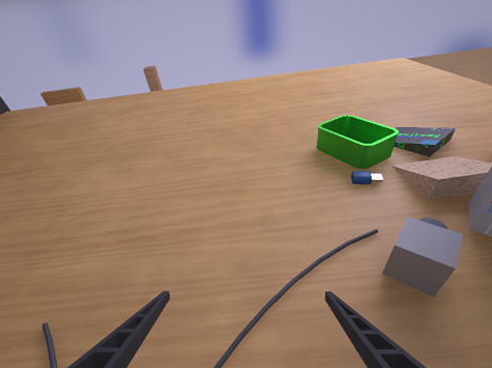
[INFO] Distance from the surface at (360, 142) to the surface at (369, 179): 4 in
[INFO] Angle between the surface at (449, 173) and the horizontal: 18 deg
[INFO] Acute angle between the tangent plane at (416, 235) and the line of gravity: 90 deg
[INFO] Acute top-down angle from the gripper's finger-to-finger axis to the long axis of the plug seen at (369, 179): 11 deg
